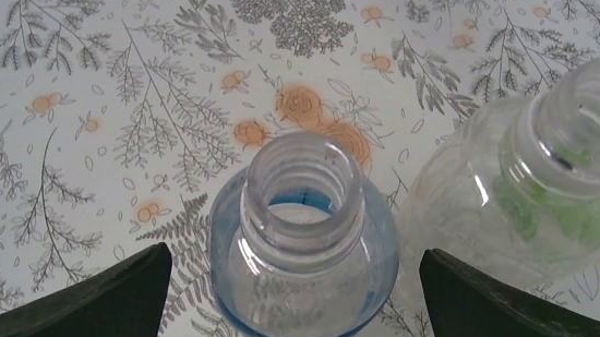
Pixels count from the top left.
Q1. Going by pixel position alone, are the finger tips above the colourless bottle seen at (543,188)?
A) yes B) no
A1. B) no

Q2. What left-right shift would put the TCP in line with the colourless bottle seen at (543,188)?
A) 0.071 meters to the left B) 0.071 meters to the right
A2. B) 0.071 meters to the right

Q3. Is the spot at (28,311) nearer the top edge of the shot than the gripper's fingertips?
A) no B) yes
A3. A) no

